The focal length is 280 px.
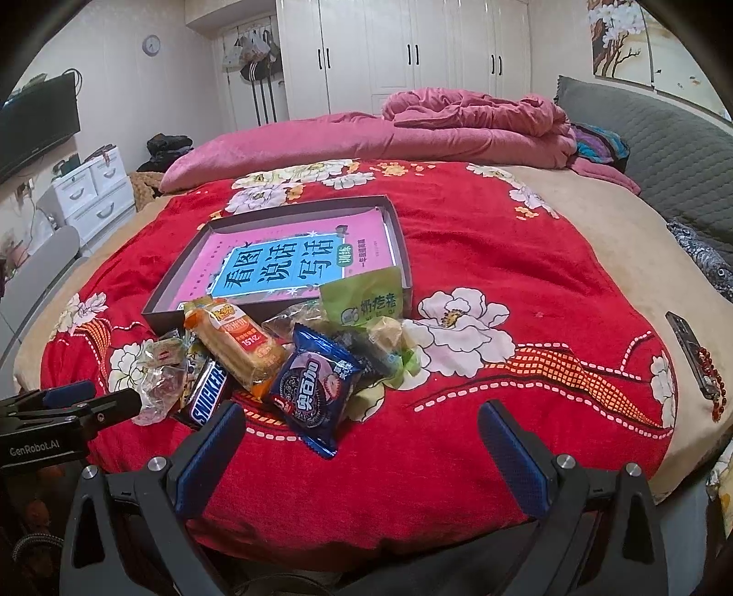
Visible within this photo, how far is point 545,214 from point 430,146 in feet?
1.450

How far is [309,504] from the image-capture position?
158 millimetres

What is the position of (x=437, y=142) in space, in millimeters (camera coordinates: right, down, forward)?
(209, -503, 659)

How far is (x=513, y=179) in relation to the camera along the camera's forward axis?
0.503 metres

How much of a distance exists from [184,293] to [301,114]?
105.09 inches

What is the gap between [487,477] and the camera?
0.154m

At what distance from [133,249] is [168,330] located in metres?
0.352

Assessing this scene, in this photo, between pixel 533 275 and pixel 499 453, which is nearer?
pixel 499 453

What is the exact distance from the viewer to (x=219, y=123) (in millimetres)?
2348

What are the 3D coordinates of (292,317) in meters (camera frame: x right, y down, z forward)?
(-0.056, -0.003, 0.219)

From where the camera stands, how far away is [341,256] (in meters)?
0.343

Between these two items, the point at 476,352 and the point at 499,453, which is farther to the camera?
the point at 476,352

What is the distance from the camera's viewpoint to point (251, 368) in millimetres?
203

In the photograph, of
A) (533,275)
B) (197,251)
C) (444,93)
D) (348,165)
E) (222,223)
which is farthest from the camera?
(444,93)

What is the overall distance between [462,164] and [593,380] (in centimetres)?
57.4

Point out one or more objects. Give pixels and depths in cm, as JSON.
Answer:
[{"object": "blue cookie pack", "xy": [314, 390], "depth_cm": 18.3}]

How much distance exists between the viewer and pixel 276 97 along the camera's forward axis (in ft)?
7.853

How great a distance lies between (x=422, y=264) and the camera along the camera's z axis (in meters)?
0.317
